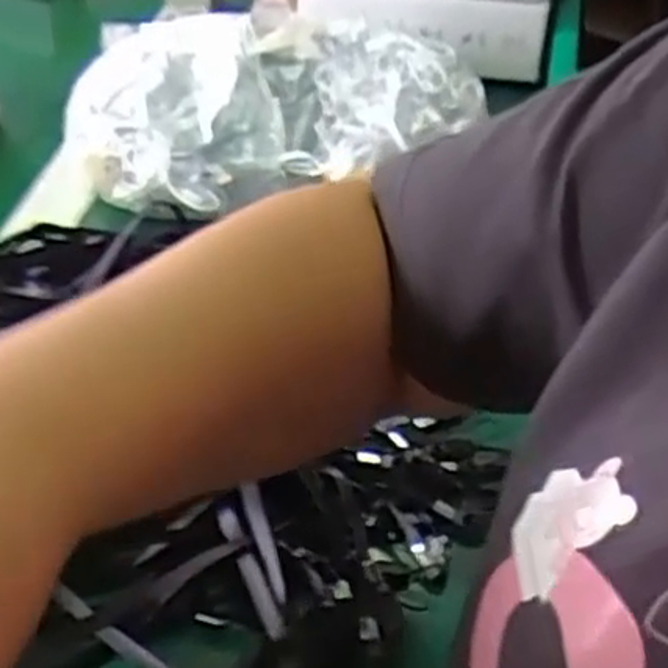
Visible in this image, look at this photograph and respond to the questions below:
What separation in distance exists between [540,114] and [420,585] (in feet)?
0.780

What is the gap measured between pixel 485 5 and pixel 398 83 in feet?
0.474

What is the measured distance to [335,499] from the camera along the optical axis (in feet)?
1.567

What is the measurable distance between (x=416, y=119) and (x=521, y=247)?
40.3cm

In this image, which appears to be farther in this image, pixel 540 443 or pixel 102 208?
pixel 102 208

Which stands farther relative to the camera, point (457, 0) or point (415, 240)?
point (457, 0)

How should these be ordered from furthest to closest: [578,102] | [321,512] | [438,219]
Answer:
[321,512]
[438,219]
[578,102]

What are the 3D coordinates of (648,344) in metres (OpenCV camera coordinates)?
(0.077, 0.003, 0.247)

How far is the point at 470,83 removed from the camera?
68.6 cm

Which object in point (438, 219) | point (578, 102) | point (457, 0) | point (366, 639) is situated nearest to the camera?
point (578, 102)

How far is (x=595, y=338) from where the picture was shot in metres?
0.260

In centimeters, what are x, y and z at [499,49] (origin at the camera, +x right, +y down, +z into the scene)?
(12.9, -22.0, 80.2)

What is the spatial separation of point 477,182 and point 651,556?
141 mm

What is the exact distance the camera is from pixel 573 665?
21.3 centimetres

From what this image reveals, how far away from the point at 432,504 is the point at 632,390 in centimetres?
25.1

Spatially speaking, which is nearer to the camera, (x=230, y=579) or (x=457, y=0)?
(x=230, y=579)

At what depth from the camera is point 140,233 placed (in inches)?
23.78

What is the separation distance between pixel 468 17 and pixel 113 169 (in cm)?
31.0

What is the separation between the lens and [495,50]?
80.2cm

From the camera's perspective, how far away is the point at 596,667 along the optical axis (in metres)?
0.209

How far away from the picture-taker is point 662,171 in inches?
10.43

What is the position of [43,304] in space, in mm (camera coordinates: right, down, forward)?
(-161, -16, 560)

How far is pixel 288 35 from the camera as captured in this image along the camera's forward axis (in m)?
0.752
